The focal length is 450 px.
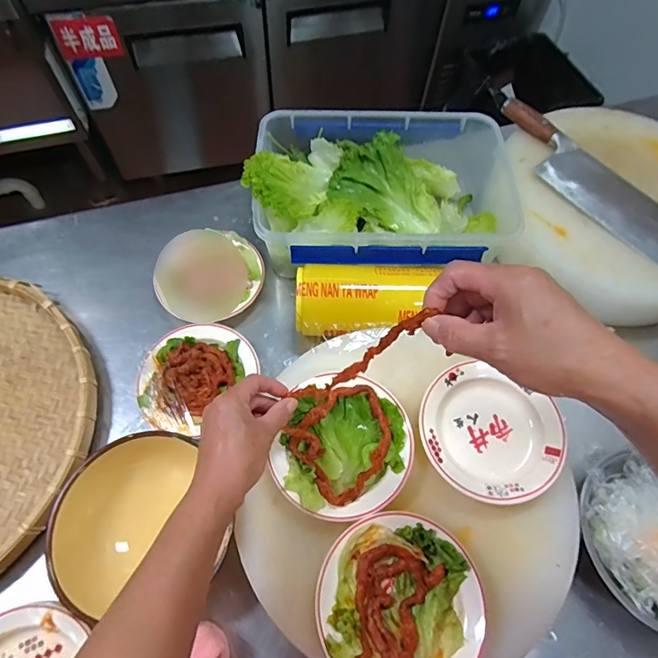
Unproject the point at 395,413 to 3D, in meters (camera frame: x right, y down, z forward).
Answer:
(0.073, 0.094, 0.496)

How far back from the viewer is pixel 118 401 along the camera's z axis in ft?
1.939

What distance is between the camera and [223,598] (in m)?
0.492

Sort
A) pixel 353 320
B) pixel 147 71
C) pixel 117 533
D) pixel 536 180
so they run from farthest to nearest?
pixel 147 71 > pixel 536 180 > pixel 353 320 > pixel 117 533

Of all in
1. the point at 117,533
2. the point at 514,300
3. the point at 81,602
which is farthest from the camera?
the point at 117,533

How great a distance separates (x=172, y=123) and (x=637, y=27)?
5.042 ft

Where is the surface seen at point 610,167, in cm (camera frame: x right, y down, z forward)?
(45.1, -26.0, 71.7)

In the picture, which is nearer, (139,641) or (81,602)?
(139,641)

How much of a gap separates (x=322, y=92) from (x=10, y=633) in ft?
5.943

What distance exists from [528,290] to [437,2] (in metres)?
1.327

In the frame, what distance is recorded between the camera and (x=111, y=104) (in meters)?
1.228

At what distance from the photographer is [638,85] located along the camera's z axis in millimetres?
1434

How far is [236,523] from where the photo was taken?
464 mm

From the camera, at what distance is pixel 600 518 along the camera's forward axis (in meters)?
0.515

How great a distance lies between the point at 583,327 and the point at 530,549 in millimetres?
322

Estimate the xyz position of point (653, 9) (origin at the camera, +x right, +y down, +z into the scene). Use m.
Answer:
(0.899, -0.883, 1.238)

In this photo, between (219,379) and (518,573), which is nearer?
(518,573)

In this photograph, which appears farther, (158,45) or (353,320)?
(158,45)

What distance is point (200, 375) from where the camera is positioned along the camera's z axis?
59.0 centimetres

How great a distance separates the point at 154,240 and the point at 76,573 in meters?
0.456

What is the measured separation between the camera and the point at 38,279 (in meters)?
0.653

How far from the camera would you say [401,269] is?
59.0 centimetres

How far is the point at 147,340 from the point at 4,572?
305 millimetres
